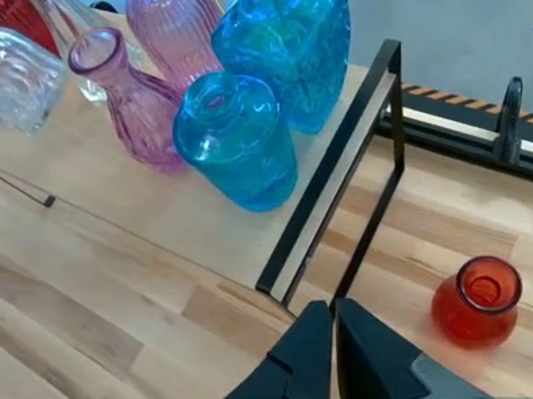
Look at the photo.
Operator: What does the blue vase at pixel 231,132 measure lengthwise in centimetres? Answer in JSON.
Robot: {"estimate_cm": 9.3}
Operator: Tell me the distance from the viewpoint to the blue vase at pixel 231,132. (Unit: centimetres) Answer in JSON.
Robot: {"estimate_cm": 24.5}
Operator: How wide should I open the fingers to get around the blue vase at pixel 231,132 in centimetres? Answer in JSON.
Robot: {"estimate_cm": 6.1}
